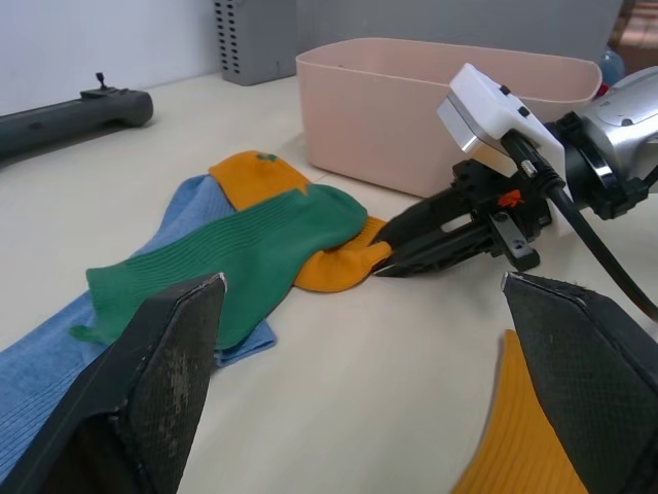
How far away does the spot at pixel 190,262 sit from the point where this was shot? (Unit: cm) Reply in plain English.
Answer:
The distance from the camera to the spot at pixel 190,262 is 23.5 centimeters.
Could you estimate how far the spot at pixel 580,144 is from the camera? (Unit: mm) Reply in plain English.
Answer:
In this image, the depth of the spot at pixel 580,144 is roughly 217 millimeters.
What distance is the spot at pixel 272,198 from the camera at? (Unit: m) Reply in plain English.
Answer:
Seen from the camera, the spot at pixel 272,198 lies at a depth of 0.313 meters.
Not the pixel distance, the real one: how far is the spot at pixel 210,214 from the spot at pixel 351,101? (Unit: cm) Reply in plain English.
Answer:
A straight line from the spot at pixel 210,214 to the spot at pixel 351,101 would be 14.6 centimeters long.
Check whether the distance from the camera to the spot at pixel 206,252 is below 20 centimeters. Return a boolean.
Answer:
false
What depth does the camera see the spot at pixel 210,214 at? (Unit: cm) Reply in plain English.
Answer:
From the lens, the spot at pixel 210,214 is about 30.3 centimeters away.
